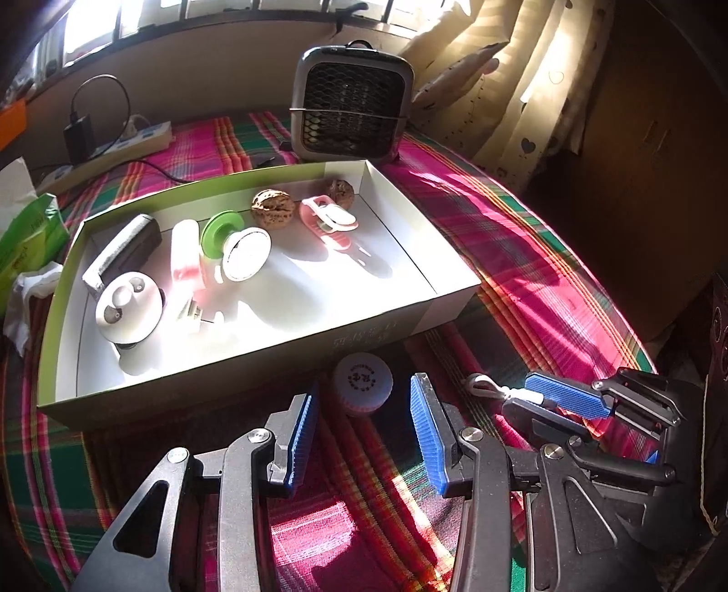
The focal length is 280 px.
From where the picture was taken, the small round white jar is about 120 mm away.
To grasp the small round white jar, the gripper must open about 27 mm.
